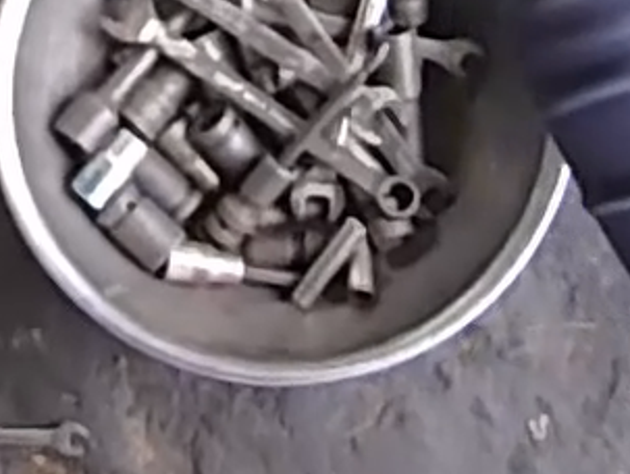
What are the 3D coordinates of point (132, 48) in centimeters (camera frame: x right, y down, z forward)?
(-9.2, -9.5, 65.4)

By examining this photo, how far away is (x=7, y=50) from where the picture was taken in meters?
0.601

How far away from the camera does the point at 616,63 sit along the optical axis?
25.6 centimetres

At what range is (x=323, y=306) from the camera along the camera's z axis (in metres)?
0.656

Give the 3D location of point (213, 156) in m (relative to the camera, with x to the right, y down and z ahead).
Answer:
(-0.051, -0.040, 0.652)

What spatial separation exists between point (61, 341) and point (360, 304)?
0.524 ft

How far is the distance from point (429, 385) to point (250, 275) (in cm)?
11.7

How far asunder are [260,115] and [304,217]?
5.7 cm

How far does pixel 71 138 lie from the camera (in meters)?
0.634

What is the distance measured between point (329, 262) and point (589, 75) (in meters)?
0.397

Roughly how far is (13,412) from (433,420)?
0.729ft

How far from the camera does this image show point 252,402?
68.9 centimetres

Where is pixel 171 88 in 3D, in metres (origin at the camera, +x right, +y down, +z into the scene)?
(-0.072, -0.075, 0.654)

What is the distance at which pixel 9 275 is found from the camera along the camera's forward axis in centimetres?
67.8

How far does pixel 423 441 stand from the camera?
2.296ft

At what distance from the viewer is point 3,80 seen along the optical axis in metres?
0.602

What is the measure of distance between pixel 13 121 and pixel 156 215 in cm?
8.6

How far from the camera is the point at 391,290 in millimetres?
654
